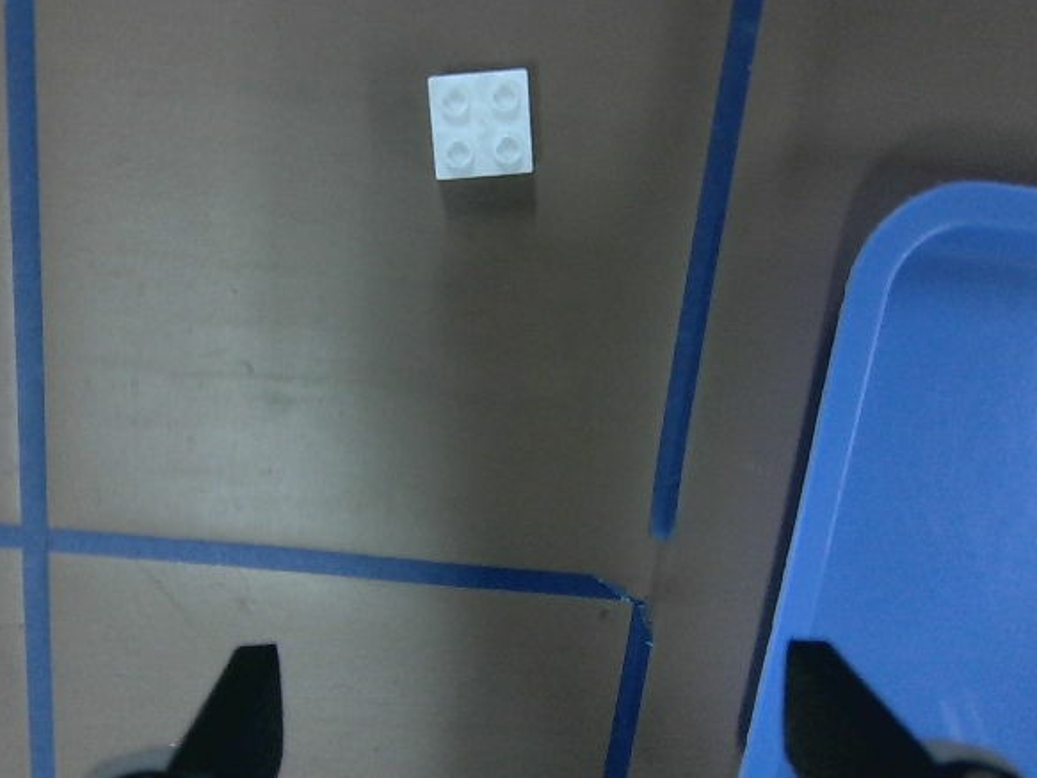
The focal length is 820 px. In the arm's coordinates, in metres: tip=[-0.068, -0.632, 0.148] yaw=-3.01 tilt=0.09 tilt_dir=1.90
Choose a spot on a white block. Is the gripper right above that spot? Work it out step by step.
White block: pixel (477, 109)
Going straight down, the gripper lands at: (500, 423)
Offset right in the picture ≈ -0.006 m
Offset up in the picture ≈ 0.114 m
Picture right, in the arm's axes = (cos(yaw), sin(yaw)) = (cos(-3.01), sin(-3.01)) = (-0.991, -0.131)
Picture up, in the arm's axes = (-sin(yaw), cos(yaw)) = (0.131, -0.991)
Move = offset right × picture right + offset up × picture up = -0.006 × (-0.991, -0.131) + 0.114 × (0.131, -0.991) = (0.021, -0.112) m
Target = tip + move = (-0.068, -0.632) + (0.021, -0.112) = (-0.047, -0.744) m
Distance to move = √(0.021² + (-0.112)²) = 0.114 m
Lined up (within 0.02 m)? 0.114 ≥ 0.02, so no
